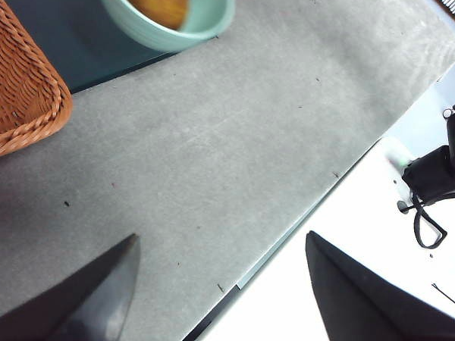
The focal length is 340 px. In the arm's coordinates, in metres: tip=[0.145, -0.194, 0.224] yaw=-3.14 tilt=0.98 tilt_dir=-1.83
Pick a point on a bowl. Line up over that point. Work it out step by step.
Bowl: pixel (166, 16)
Where the gripper would land: (136, 321)
Gap right in the image ≈ -0.018 m, ignoring height (the point only appears right of the landing spot because of the viewpoint)
Gap up in the image ≈ 0.312 m
Image right, in the arm's axes = (cos(yaw), sin(yaw)) = (cos(-3.14), sin(-3.14)) = (-1.000, -0.002)
Image up, in the arm's axes = (-sin(yaw), cos(yaw)) = (0.002, -1.000)
Move = gap right · image right + gap up · image up = -0.018 · (-1.000, -0.002) + 0.312 · (0.002, -1.000) = (0.019, -0.312) m
Target = tip + move = (0.145, -0.194) + (0.019, -0.312) = (0.164, -0.506) m
Distance to move = √(0.019² + (-0.312)²) = 0.313 m
Already lined up (within 0.02 m)? 0.313 ≥ 0.02, so no
